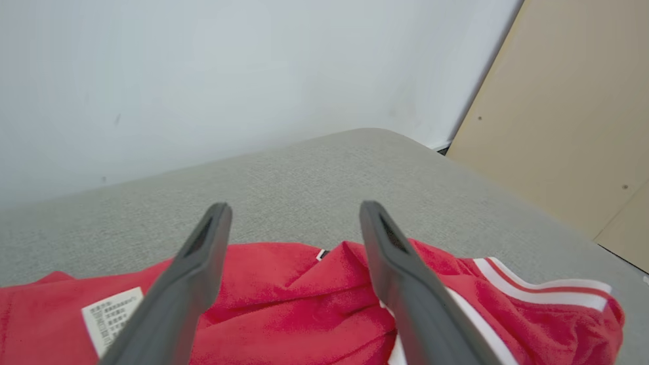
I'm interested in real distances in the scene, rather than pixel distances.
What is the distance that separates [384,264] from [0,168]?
0.48m

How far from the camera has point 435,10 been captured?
812 mm

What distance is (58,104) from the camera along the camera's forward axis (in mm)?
347

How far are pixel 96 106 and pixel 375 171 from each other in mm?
389

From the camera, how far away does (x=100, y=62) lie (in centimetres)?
35.7

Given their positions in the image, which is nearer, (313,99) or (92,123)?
(92,123)

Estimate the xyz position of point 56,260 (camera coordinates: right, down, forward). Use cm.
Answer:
(-21.0, 6.2, 23.1)

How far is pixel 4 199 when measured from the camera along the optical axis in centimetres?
35.4

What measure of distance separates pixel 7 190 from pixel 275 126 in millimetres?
430

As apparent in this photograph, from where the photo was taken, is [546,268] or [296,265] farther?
[546,268]

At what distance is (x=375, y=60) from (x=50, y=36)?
623 millimetres

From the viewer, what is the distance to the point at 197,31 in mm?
423

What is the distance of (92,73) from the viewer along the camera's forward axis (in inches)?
14.06

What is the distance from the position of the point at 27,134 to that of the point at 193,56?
232 mm

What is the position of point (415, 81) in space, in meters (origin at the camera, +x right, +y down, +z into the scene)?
(0.255, -0.286, 0.925)

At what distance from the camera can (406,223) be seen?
1.250 ft

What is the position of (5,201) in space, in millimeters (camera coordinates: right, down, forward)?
(-401, 26, 356)

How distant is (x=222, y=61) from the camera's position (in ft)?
1.56

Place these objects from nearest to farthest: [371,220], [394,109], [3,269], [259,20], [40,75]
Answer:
1. [371,220]
2. [3,269]
3. [40,75]
4. [259,20]
5. [394,109]

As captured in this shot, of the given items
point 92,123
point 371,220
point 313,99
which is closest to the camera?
point 371,220

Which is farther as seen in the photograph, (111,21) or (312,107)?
(312,107)

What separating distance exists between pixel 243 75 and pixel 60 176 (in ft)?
1.01

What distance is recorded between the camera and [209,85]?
1.580 ft
